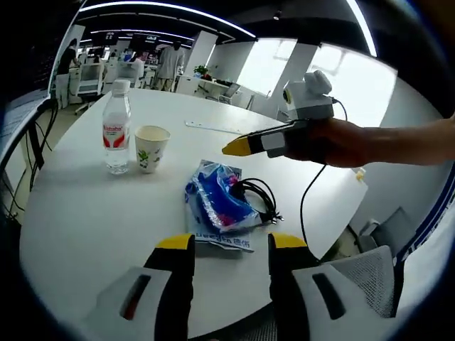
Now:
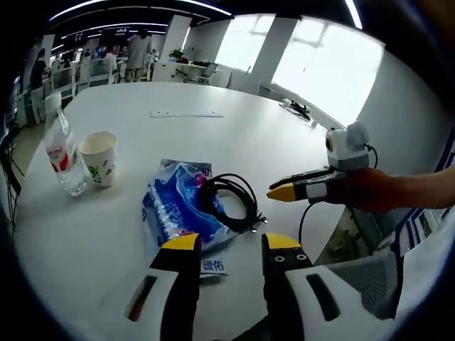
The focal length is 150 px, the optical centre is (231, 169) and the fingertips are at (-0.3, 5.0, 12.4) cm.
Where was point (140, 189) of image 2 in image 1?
[181, 180]
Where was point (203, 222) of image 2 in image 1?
[238, 208]
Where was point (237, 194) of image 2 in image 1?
[260, 195]
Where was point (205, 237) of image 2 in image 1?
[238, 220]
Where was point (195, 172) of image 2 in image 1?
[230, 173]
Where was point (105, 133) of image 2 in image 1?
[156, 127]
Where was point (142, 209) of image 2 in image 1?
[185, 194]
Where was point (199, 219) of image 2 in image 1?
[235, 205]
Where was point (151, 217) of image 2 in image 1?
[192, 201]
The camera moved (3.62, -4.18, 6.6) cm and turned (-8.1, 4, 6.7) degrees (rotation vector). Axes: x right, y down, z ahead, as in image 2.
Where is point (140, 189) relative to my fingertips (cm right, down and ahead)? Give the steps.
Match in image 1: (181, 180)
Lens distortion: too large to triangulate
Estimated depth ≈ 22.8 cm
Right of the camera ≈ -16.2 cm
Down from the camera ≈ 3.5 cm
Offset = (right, down, depth) − fingertips = (-16.2, 3.5, 22.8) − (-0.3, 5.0, 12.4) = (-15.9, -1.5, 10.4) cm
Between the fingers? no
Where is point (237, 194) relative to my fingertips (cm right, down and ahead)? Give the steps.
Match in image 1: (260, 195)
Lens distortion: small
Corrected for the turn = (260, 195) rotated by (8.1, -4, -6.7) degrees = (251, 171)
Shift in y = 171 − 194 = -23 px
Pixels from centre = 171 − 169 = 2 px
Depth = (focal length × move down − pixels from centre × move ahead) ÷ shift = (150 × (-4.18) − 2 × 6.6) ÷ (-23) = (-627 − 13.2) ÷ (-23) = -640.2 ÷ (-23) = 27.8 cm
Right of the camera = (x − centre x) × depth ÷ focal length = (237 − 231) × 27.8 ÷ 150 = 1.1 cm
Down from the camera = (y − centre y) × depth ÷ focal length = (194 − 169) × 27.8 ÷ 150 = 4.6 cm
Offset = (right, down, depth) − fingertips = (1.1, 4.6, 27.8) − (-0.3, 5.0, 12.4) = (1.4, -0.4, 15.4) cm
Between the fingers? no
